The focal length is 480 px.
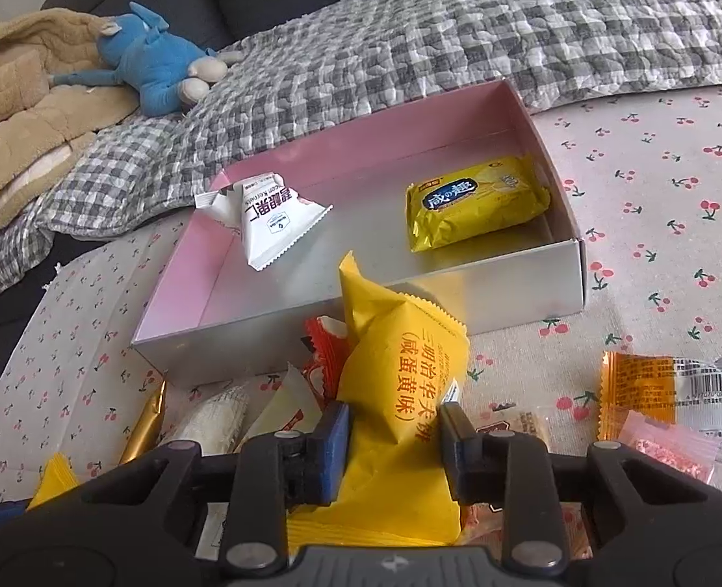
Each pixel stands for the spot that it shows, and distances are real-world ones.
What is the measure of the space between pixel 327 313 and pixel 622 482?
0.168m

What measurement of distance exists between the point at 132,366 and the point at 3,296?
575 mm

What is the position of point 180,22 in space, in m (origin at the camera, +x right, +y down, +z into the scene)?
(-0.373, -0.548, 0.824)

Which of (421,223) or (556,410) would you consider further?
(421,223)

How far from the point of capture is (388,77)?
1.287 ft

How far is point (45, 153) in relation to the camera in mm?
670

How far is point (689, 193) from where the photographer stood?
236 mm

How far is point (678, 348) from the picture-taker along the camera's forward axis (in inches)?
7.12

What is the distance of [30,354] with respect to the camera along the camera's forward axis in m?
0.441

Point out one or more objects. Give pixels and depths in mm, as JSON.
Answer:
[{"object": "blue plush toy", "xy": [151, 55], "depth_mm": 685}, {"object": "checked blanket", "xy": [495, 23], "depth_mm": 358}, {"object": "yellow biscuit pack", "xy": [479, 201], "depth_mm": 259}, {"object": "pink sachet", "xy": [667, 442], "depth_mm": 137}, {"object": "white triangular pack", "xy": [264, 214], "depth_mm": 325}]

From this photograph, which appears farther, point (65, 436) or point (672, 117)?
point (65, 436)

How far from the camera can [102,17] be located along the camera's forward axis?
813mm

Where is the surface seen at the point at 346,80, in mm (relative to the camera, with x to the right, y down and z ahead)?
(-15, -195, 414)

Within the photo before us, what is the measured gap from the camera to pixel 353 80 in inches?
16.20

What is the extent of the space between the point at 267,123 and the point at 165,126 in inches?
12.71

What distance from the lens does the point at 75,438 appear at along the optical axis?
31.3 centimetres

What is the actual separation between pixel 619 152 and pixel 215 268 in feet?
1.007

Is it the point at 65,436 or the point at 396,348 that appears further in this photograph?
the point at 65,436
